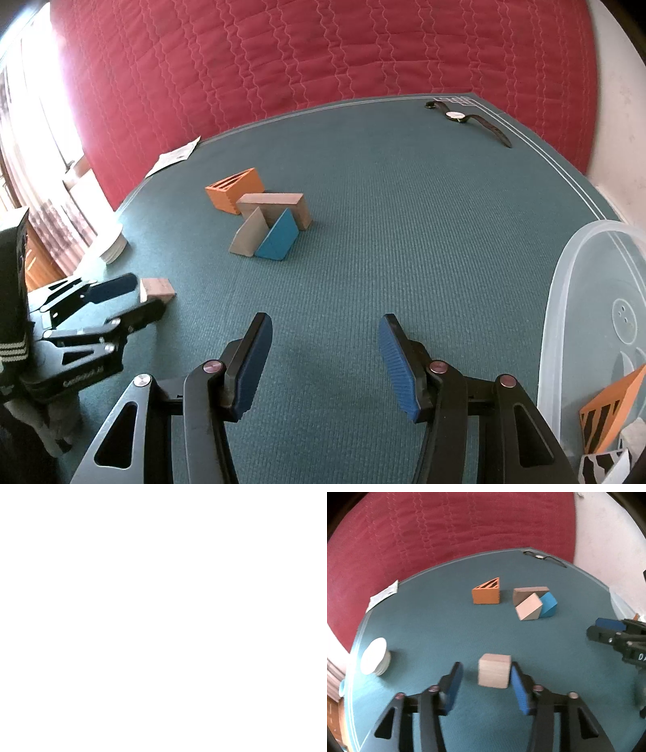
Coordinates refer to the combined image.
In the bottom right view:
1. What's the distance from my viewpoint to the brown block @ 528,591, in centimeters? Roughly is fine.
~17 cm
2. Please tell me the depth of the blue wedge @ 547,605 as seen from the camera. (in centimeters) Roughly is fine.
~16 cm
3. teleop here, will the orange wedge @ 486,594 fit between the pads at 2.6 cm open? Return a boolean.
false
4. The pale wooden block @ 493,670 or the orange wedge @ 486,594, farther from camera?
the orange wedge
